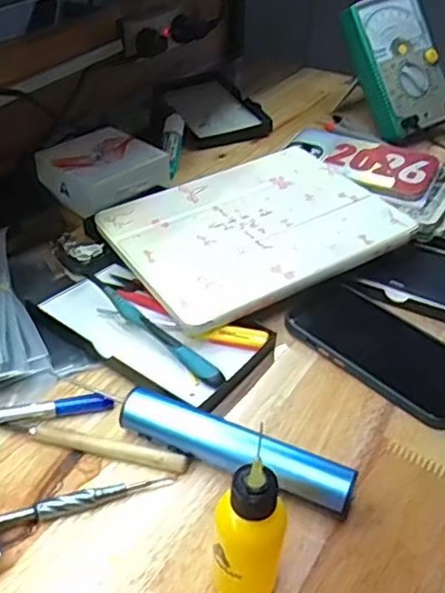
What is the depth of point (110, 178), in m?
0.637
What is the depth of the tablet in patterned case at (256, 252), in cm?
57.2
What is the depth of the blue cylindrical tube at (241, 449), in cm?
39.1
